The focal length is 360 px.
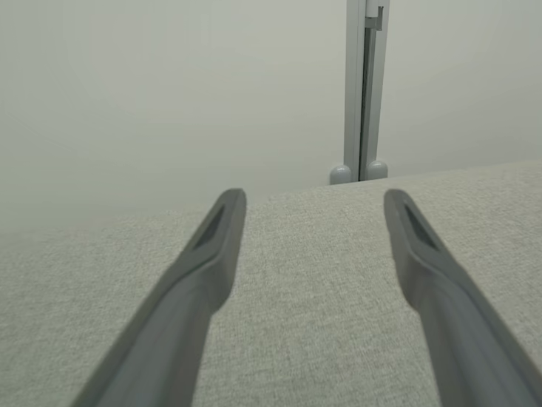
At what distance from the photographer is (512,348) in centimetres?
5.7

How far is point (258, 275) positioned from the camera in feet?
0.777

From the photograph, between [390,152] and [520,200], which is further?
[390,152]

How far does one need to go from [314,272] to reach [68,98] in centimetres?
47.6

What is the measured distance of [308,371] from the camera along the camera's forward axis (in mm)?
174

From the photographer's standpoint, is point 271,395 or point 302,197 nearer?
point 271,395

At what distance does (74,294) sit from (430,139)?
23.21 inches

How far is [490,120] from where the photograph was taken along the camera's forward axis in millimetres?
617

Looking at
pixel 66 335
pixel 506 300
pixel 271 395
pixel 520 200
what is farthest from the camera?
pixel 520 200

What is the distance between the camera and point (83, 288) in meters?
0.248

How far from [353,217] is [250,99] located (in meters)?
0.335

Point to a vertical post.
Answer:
[367, 52]

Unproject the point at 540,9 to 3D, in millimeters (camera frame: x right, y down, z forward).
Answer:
(447, -324, 514)

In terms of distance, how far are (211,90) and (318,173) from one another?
22.6 cm

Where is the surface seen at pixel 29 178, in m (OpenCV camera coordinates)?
(-0.363, -0.039, 0.593)

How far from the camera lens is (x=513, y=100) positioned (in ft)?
1.960

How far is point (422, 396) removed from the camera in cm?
15.5

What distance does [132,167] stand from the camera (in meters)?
0.598
